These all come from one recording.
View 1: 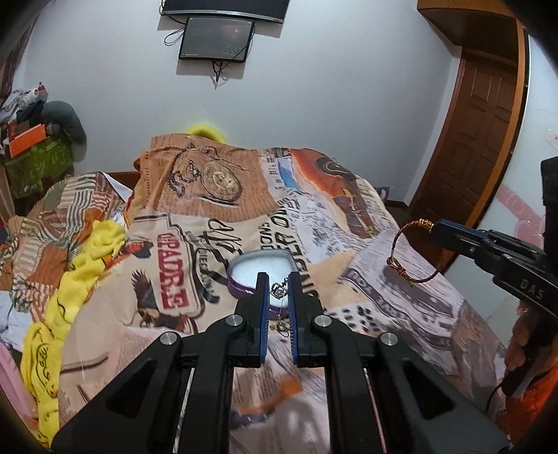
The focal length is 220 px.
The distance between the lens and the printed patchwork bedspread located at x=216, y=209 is 50.0 centimetres.
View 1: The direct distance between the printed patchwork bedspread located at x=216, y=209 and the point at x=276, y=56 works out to 112.0 centimetres.
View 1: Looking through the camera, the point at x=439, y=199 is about 159.4 centimetres away.
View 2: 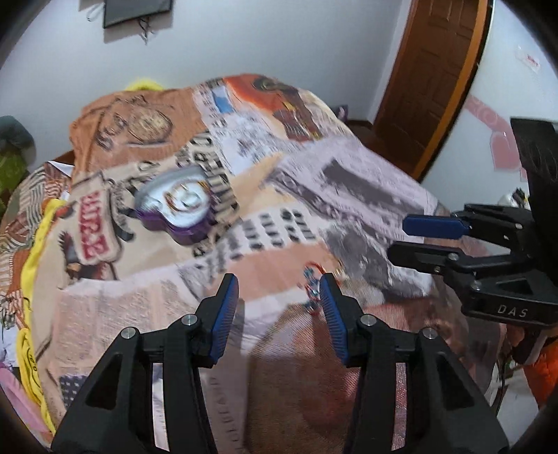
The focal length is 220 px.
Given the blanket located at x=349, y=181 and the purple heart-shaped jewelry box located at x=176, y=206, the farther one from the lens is the blanket.
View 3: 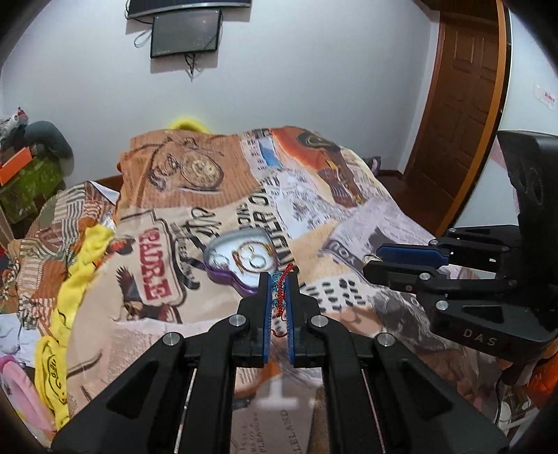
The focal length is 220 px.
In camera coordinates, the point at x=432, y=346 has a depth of 15.8 centimetres.
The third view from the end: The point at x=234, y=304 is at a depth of 26.7 centimetres.
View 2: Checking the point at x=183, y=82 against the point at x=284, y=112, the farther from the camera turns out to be the point at x=183, y=82.
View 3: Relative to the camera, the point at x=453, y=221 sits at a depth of 97.4 centimetres.
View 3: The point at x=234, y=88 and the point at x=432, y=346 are 142.6 centimetres apart.
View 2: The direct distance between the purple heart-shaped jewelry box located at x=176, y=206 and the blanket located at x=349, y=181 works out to 23.4 centimetres.
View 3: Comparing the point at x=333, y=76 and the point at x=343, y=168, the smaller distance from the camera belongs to the point at x=343, y=168.
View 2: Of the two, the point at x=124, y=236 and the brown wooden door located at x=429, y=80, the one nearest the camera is the point at x=124, y=236.
